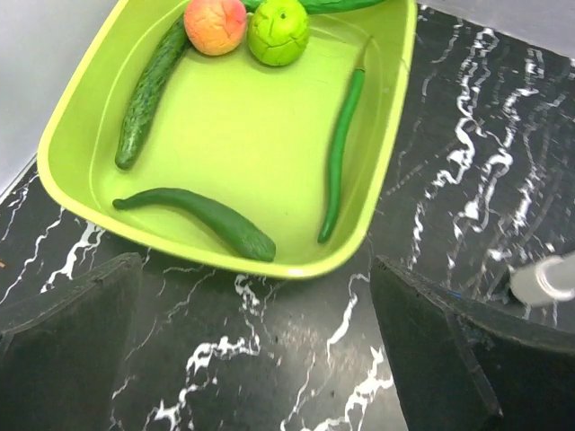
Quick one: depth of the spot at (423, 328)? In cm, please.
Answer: Roughly 10.5 centimetres.
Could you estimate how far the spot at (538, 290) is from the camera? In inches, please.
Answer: Roughly 13.2 inches.
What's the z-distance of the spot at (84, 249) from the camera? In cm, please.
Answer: Roughly 35.2 centimetres.
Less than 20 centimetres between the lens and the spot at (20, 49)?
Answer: No.
